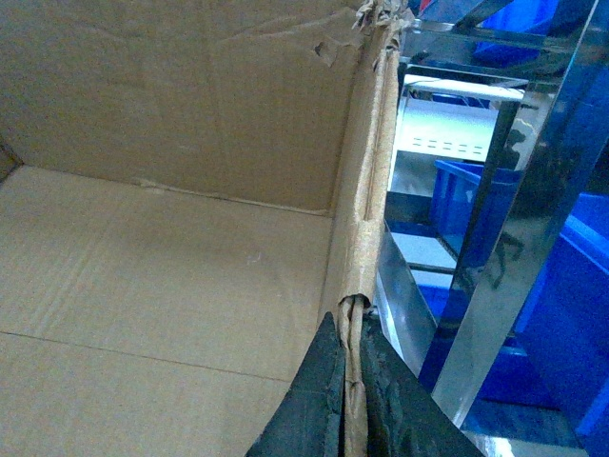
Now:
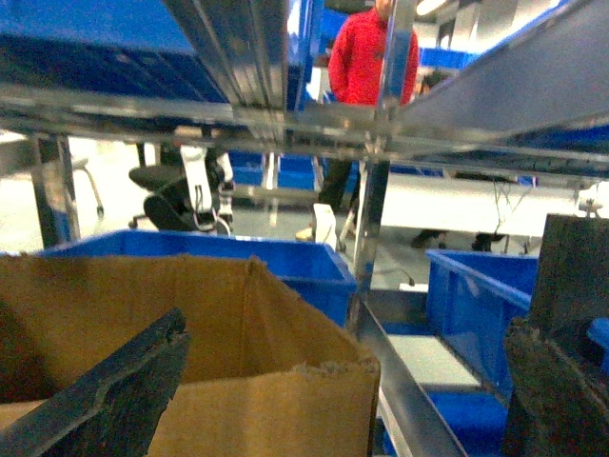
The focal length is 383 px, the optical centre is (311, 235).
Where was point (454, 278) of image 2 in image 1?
[452, 180]
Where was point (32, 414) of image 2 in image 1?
on the gripper
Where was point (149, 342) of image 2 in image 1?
on the gripper
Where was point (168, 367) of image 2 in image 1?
on the gripper
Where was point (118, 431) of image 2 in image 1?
on the gripper
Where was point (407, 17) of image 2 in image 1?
out of view
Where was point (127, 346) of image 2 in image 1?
on the gripper
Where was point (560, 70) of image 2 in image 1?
out of view
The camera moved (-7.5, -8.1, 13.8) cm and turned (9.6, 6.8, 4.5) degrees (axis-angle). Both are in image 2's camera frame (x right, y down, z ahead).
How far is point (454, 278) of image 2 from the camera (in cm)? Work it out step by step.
Match in image 1: (452, 180)
Lens distortion: small
Without the rotation = (452, 180) rotated by (-9.6, -6.8, -4.5) degrees = (399, 237)
Shift in x = 399 - 454 = -55 px
Pixels from centre = 399 - 311 = 88 px
Depth = (focal length * move right - pixels from centre * move ahead) / shift = (383 * (-7.5) - 88 * 13.8) / (-55) = (-2872.5 - 1214.4) / (-55) = -4086.9 / (-55) = 74.3 cm
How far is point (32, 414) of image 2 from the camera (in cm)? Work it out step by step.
Match in image 1: it moves with the camera, so can't triangulate
Depth by eye: about 6.3 cm
